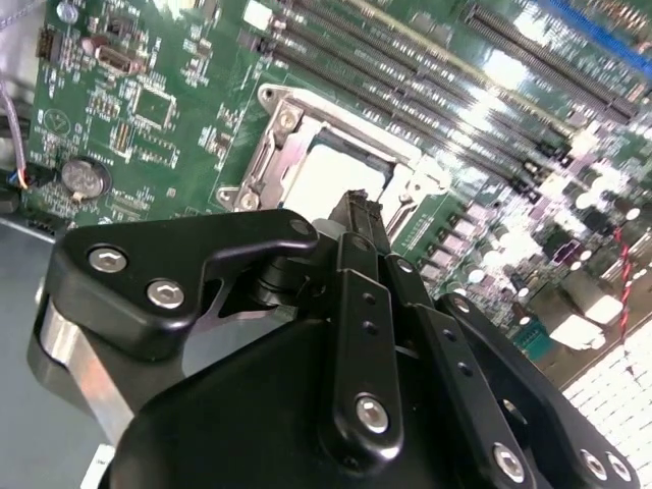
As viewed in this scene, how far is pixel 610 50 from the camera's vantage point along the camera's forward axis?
0.169 metres

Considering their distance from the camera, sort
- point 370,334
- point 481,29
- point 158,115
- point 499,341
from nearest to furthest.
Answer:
point 370,334 < point 499,341 < point 481,29 < point 158,115

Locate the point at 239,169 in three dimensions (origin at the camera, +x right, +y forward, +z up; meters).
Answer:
(-0.042, 0.200, 0.035)

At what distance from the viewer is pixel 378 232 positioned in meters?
0.144

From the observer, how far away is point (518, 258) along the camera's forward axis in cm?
22.3

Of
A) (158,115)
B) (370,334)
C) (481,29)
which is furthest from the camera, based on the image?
(158,115)

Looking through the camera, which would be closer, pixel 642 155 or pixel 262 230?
pixel 262 230

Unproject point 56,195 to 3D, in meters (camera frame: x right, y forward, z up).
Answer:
(-0.140, 0.209, 0.024)

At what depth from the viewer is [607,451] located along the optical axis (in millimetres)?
86

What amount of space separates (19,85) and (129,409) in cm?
20.4

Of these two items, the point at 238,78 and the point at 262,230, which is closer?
the point at 262,230

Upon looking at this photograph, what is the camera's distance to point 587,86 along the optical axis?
17.1cm

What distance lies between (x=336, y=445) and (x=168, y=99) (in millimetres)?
172

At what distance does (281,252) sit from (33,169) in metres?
0.164

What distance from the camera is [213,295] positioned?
9.9cm

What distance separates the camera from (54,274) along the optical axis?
7.1 centimetres

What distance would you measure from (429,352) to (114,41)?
0.175 metres

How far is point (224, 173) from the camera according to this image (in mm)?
201

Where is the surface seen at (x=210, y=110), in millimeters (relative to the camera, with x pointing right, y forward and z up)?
(-53, 186, 60)

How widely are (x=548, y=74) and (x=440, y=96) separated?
0.046m

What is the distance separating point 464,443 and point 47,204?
23.0 centimetres

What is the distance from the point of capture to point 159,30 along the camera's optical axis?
0.554 ft

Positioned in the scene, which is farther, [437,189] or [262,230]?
[437,189]
